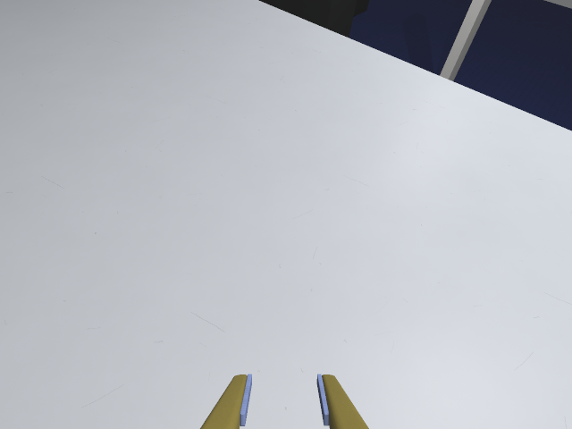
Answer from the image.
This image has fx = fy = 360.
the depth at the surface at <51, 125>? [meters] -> 0.404 meters
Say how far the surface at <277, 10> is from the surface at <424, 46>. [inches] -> 84.9 inches
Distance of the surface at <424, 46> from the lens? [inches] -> 96.9 inches
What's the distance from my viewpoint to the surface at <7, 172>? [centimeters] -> 35.2 centimeters
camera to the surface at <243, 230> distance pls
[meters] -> 0.333 meters
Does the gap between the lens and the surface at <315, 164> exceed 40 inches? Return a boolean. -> false
